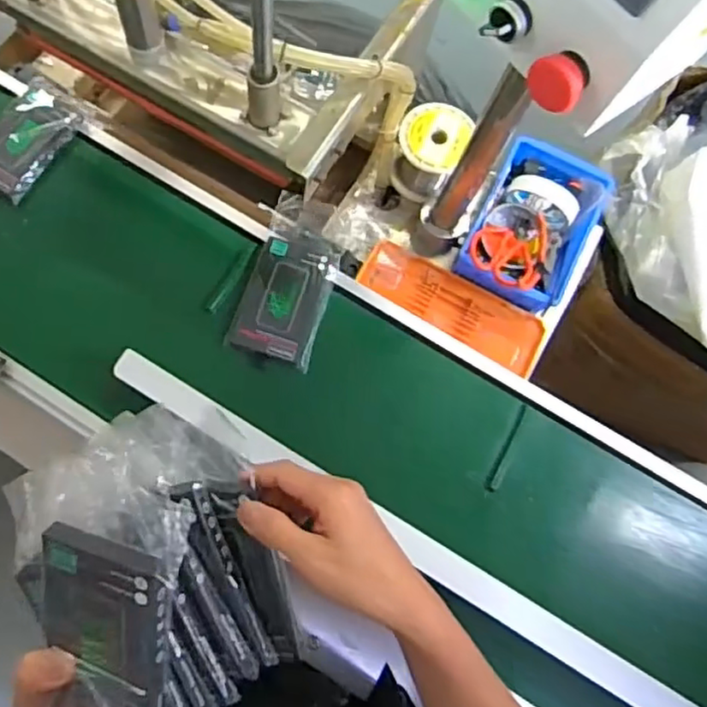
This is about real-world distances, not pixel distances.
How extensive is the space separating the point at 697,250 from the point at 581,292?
17.6cm

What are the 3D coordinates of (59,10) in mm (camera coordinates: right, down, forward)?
(-281, -328, 577)

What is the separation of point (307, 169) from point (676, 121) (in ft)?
2.731

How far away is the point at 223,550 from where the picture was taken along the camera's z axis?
448 millimetres

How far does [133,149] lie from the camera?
2.493 feet

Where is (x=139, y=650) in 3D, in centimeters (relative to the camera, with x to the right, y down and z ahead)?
(-12.3, 16.8, 38.2)

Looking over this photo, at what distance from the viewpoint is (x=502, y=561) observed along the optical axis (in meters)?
0.748

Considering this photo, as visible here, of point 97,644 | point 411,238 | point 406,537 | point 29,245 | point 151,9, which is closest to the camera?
point 97,644

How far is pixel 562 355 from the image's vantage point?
1220mm

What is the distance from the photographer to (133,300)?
0.733m

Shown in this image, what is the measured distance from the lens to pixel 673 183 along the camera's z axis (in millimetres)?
1019

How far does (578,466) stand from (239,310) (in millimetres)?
402

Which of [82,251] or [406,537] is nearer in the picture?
[406,537]

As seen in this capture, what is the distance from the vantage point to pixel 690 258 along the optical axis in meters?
1.024

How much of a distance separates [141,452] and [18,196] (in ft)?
1.499

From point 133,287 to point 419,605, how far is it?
487mm

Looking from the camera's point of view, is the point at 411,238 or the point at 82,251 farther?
the point at 411,238

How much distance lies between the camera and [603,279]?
3.484ft

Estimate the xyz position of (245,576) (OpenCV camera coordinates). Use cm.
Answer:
(-7.4, 14.9, 45.5)

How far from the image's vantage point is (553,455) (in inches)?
29.19

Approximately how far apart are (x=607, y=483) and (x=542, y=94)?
453 millimetres

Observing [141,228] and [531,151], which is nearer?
[141,228]

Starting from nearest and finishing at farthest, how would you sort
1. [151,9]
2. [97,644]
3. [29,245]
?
[97,644] → [151,9] → [29,245]
